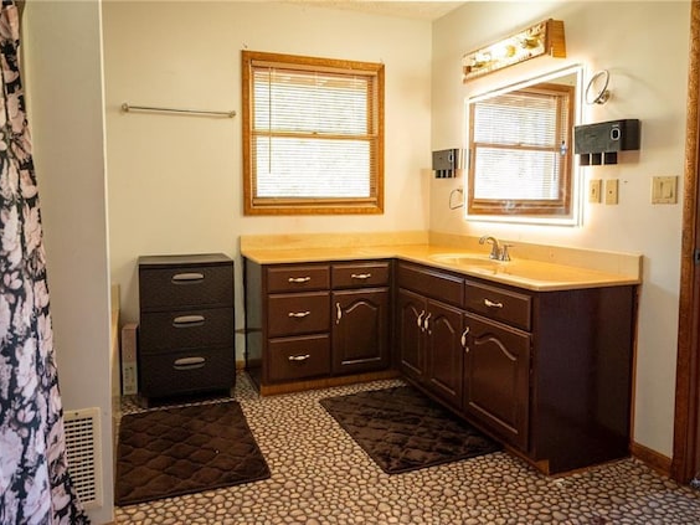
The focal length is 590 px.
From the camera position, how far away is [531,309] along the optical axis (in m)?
2.39

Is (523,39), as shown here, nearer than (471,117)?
Yes

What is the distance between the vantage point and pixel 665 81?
240 cm

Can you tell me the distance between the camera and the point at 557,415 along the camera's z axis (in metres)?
2.45

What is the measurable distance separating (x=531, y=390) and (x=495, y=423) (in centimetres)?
33

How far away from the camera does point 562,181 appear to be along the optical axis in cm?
297

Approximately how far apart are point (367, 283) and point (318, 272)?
1.06 ft

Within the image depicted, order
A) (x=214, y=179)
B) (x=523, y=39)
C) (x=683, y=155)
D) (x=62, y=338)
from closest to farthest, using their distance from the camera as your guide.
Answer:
(x=62, y=338)
(x=683, y=155)
(x=523, y=39)
(x=214, y=179)

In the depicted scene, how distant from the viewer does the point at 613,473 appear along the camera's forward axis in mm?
2490

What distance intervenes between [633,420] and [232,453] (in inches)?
69.9

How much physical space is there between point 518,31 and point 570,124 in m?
0.69

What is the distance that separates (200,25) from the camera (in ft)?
11.8

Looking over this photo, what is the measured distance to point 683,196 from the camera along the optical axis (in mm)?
2332

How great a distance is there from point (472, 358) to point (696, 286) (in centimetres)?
98

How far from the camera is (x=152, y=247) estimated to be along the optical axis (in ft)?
11.8

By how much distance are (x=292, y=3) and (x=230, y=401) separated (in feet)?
8.11

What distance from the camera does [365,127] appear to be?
4047 mm

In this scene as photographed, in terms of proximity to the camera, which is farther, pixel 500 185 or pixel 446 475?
pixel 500 185

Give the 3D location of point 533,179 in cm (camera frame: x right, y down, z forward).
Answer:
(99, -45, 321)

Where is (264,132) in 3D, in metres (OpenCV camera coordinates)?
(-0.54, -0.83, 3.78)

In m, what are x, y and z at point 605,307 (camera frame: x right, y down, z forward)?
(1.07, 0.19, 2.49)

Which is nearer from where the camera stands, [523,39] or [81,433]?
[81,433]

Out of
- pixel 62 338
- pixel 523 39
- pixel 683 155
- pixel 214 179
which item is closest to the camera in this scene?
pixel 62 338
